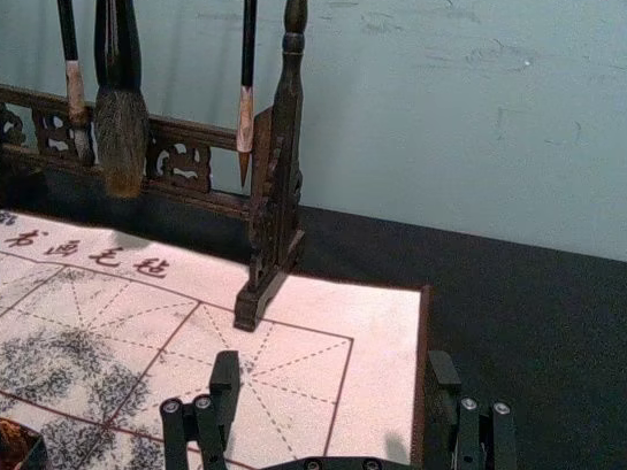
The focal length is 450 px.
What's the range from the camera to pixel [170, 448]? 12.4 centimeters.
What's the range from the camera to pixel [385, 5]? 34.5 centimeters.
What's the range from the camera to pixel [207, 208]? 30.2 centimeters.
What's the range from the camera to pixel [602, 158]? 36.2 centimeters.
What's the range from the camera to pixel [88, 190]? 41.3 centimeters.
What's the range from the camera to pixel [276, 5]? 36.1 centimeters.
